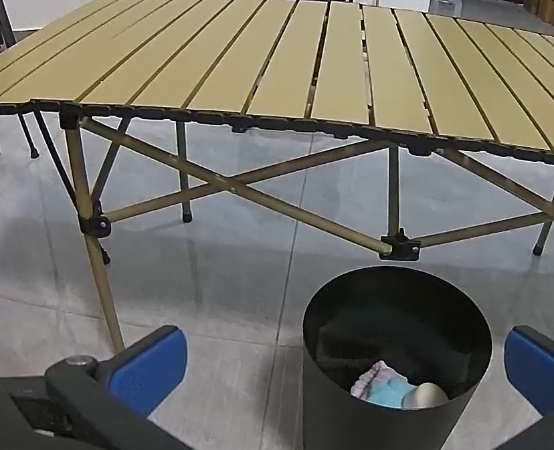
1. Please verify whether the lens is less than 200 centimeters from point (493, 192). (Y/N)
Y.
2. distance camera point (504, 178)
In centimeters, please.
51.0
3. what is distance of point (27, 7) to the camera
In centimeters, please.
214.7
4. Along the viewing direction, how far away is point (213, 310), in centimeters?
93.4
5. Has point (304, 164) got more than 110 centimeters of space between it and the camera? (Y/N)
N.
